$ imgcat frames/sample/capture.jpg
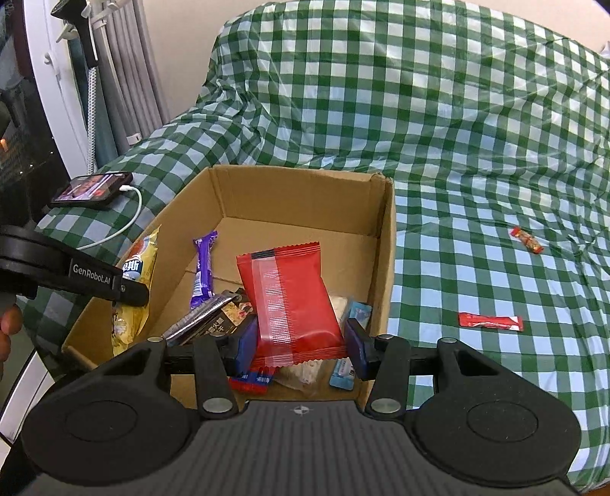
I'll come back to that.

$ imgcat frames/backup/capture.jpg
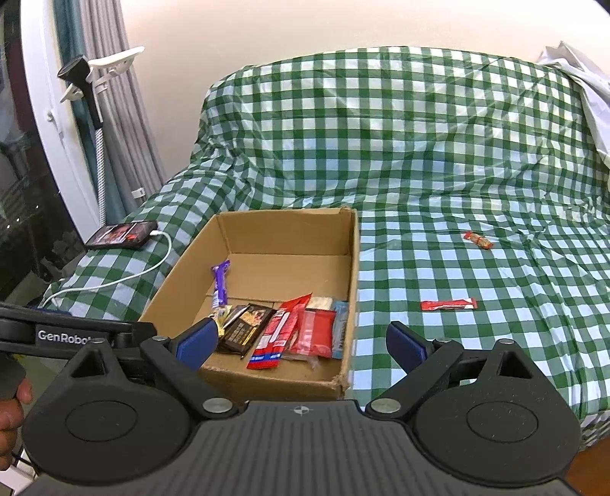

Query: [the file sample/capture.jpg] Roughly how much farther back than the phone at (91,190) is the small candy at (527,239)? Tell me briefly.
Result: About 6.9 cm.
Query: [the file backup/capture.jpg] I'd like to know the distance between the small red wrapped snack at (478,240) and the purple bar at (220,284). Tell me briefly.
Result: That's roughly 53.6 cm.
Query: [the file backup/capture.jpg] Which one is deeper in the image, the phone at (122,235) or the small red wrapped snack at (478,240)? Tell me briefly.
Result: Farther: the small red wrapped snack
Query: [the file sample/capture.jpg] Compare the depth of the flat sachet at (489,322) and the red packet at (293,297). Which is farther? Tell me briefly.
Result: The flat sachet.
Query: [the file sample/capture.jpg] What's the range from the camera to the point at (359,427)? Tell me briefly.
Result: 5.0 cm.
